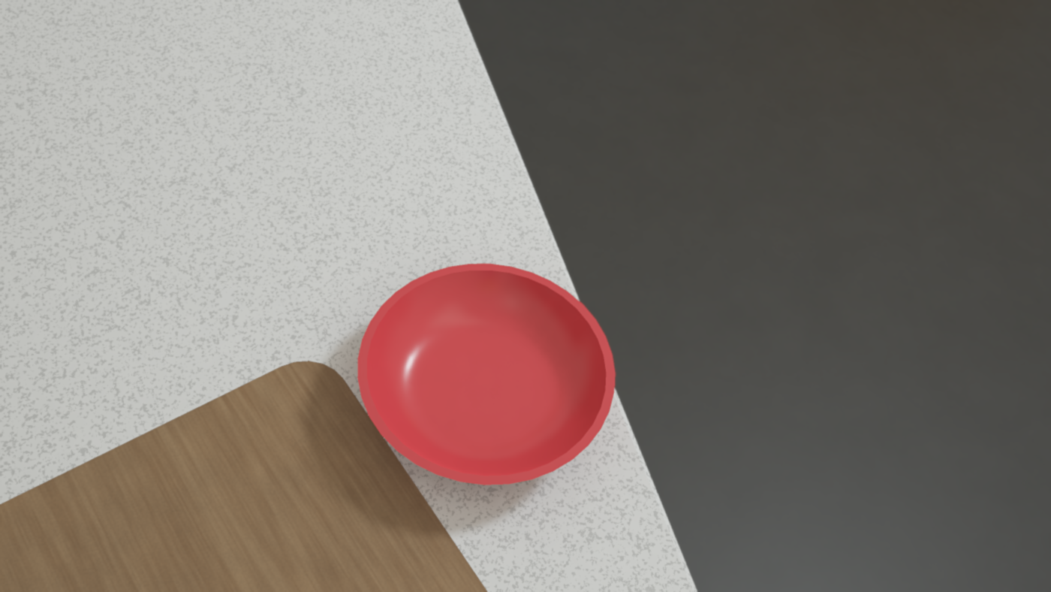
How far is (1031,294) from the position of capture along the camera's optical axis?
4.159 ft

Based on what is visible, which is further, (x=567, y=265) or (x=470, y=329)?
(x=567, y=265)

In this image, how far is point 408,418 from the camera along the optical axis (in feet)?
1.059

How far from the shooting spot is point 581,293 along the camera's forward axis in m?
1.190

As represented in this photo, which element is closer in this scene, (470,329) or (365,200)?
(470,329)

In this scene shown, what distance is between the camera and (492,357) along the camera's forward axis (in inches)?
13.50

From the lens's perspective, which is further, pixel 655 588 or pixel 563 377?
pixel 563 377

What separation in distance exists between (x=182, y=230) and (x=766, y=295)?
3.127 ft

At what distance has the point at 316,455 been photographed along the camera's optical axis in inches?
12.54

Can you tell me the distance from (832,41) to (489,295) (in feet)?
4.364

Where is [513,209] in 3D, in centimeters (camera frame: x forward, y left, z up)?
(38.9, 0.5, 3.4)

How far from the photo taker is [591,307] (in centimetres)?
117.9

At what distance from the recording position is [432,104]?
16.45 inches

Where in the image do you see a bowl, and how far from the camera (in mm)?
(486,373), 339 mm

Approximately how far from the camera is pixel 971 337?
3.988 ft

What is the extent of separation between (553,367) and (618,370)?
797 millimetres

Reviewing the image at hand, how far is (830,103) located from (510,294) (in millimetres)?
1212

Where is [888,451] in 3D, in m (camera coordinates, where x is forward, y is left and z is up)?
(1.108, -0.407, -0.174)
